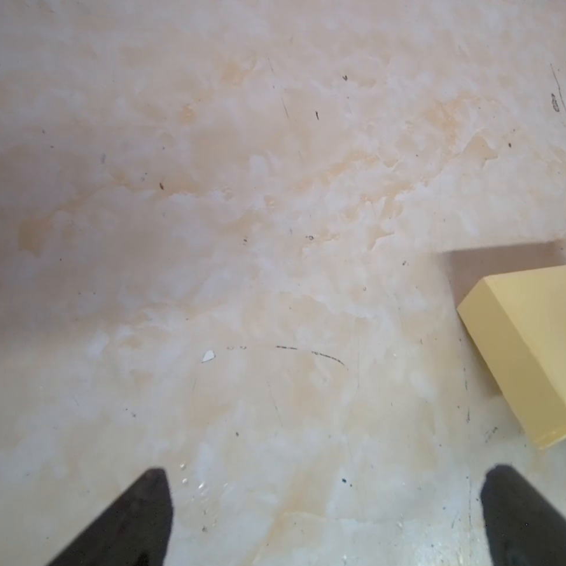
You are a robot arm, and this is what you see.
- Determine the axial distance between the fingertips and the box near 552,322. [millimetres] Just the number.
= 169
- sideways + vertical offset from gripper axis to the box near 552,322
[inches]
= 6.3 right, then 2.8 down
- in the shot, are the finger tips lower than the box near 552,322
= yes
